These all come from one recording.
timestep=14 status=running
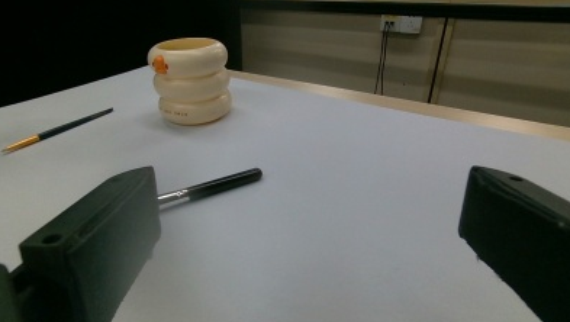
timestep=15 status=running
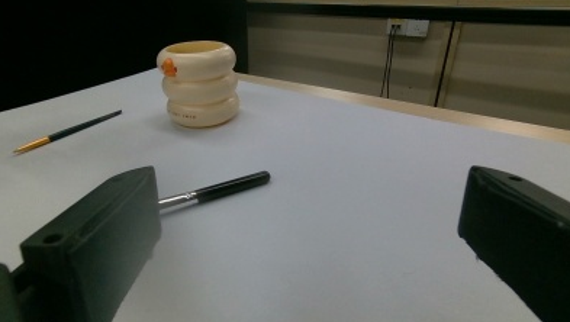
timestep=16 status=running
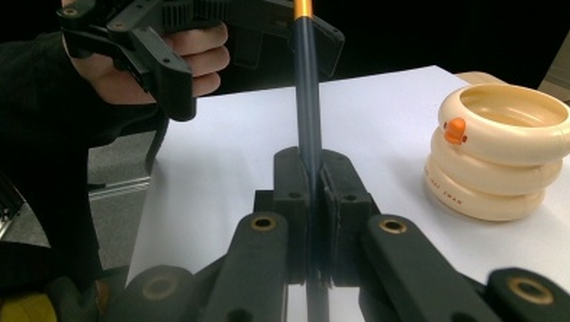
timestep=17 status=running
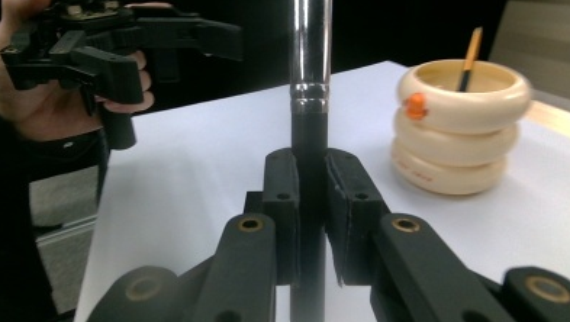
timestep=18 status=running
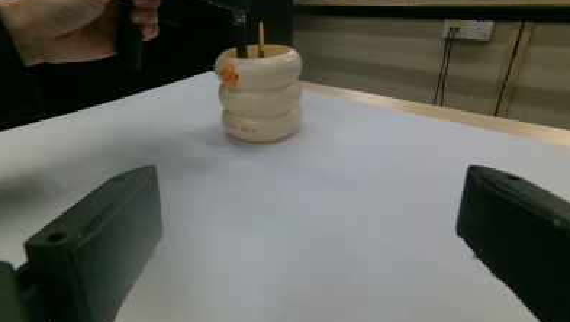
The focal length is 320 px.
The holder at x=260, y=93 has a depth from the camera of 34 cm.
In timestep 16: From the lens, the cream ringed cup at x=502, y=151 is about 24 cm away.
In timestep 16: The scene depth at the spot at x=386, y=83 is 54 cm.
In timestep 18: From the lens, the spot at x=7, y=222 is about 27 cm away.
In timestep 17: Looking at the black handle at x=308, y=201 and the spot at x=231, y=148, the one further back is the spot at x=231, y=148.
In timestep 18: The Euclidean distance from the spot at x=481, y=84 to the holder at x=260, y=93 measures 129 cm.
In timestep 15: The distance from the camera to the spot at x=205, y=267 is 23 cm.
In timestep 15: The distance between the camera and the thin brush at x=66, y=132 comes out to 42 cm.
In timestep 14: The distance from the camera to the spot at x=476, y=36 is 126 cm.
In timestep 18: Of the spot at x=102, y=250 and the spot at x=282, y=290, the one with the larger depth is the spot at x=282, y=290.
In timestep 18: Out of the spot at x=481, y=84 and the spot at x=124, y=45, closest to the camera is the spot at x=124, y=45.
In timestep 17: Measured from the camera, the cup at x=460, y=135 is 25 cm away.
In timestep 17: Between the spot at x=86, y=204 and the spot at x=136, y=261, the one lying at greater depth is the spot at x=86, y=204.
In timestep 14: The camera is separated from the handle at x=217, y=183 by 29 cm.
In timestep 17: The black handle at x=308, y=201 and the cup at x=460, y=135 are 21 cm apart.
